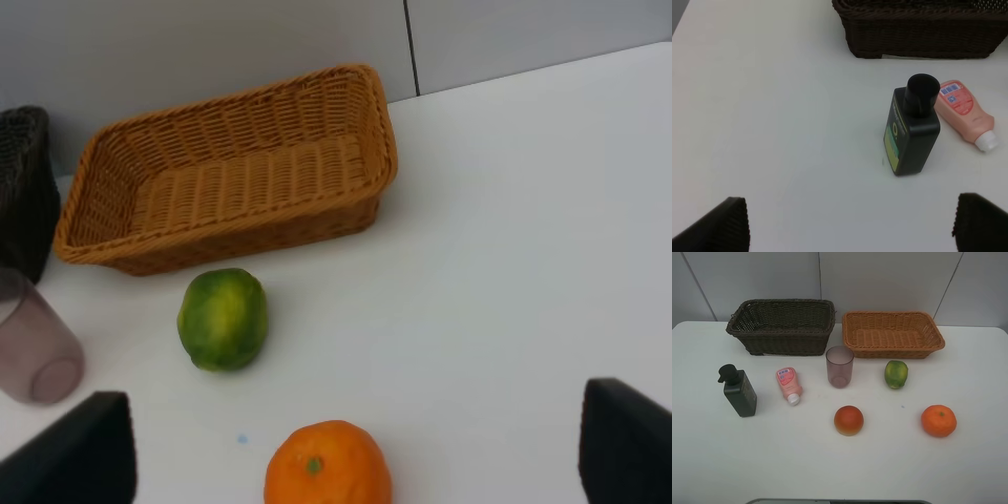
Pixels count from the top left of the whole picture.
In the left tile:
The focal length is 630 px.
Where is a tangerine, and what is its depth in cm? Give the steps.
Pixel: (325, 466)
Endpoints: (269, 461), (386, 461)
Size in the image = 386 - 269 = 117 px
Actual size ≈ 6.0 cm
Depth = focal length × actual size / size in the image = 630 × 6.0 / 117 = 32.3 cm
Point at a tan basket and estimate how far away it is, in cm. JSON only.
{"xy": [230, 178], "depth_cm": 57.2}
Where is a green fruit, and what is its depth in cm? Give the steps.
Pixel: (221, 319)
Endpoints: (223, 269), (223, 371)
Size in the image = 371 - 269 = 102 px
Actual size ≈ 6.8 cm
Depth = focal length × actual size / size in the image = 630 × 6.8 / 102 = 42.0 cm
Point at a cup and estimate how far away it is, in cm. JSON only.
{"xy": [37, 353], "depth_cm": 41.0}
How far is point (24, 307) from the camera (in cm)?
39.5
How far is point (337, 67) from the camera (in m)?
0.56
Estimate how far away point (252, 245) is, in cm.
49.2
